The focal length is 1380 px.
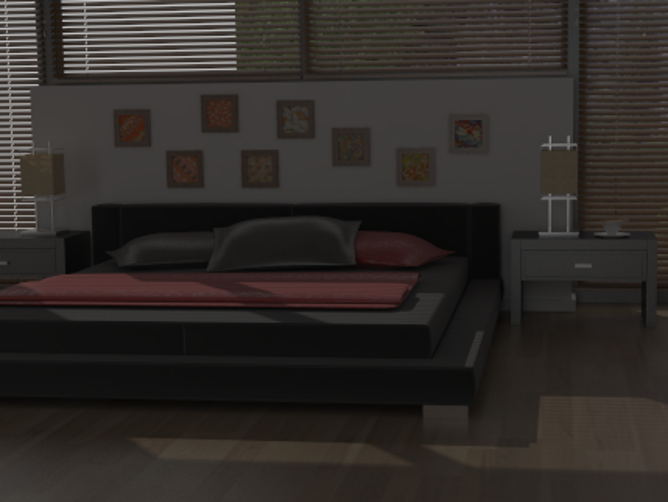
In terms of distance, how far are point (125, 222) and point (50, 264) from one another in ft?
1.49

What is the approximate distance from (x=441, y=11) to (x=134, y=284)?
2597 mm

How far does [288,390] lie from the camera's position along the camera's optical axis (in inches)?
193

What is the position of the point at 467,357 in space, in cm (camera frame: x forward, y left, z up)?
(498, -48, -39)

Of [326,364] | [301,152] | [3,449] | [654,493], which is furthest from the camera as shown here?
[301,152]

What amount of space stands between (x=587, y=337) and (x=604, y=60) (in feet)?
5.46

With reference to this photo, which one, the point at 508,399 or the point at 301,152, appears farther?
the point at 301,152

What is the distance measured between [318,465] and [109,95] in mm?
3687

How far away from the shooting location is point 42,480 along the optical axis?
13.6 feet

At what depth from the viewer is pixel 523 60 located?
7.34 meters

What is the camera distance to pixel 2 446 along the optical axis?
4.56 meters

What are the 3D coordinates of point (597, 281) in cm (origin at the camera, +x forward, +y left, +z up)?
(742, -142, -16)

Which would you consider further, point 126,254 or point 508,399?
point 126,254

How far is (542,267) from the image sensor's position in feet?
22.1

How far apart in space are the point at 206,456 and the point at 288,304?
1082 mm

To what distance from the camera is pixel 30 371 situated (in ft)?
16.6

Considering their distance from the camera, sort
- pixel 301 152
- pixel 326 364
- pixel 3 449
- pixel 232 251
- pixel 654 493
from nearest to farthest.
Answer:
pixel 654 493 → pixel 3 449 → pixel 326 364 → pixel 232 251 → pixel 301 152

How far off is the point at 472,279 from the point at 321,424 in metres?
2.41

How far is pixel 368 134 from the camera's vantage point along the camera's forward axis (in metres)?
7.22

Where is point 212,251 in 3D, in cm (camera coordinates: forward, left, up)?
(671, 59, 0)

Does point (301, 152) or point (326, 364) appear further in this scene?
point (301, 152)

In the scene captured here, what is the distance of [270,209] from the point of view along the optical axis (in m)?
7.17

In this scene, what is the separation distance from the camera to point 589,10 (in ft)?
23.8
